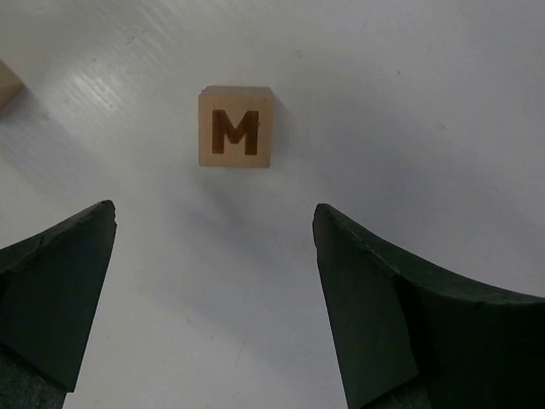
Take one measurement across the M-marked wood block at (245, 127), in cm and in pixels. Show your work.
Physical span ≈ 2.9 cm
Endpoints: (199, 126), (272, 128)
Apparent span = √((272 - 199)² + (128 - 126)²) = 73 px
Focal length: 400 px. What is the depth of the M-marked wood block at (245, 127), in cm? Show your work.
Depth = focal length · physical span / apparent span = 400 · 2.9 / 73 = 15.9 cm
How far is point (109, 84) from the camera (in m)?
0.19
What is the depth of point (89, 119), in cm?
19.3
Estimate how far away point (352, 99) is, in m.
0.18
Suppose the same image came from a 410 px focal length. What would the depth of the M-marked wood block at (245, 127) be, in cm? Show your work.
Depth = focal length · physical span / apparent span = 410 · 2.9 / 73 = 16.3 cm
